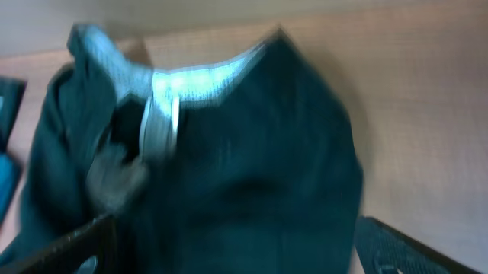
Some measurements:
How far does the black cloth seen at <245, 208> lie from the point of view of this shot?
Roughly 10.4 inches

How far must the arm move sideways so the gripper is aligned with the black cloth seen at <245, 208>?
0.1 inches to the right

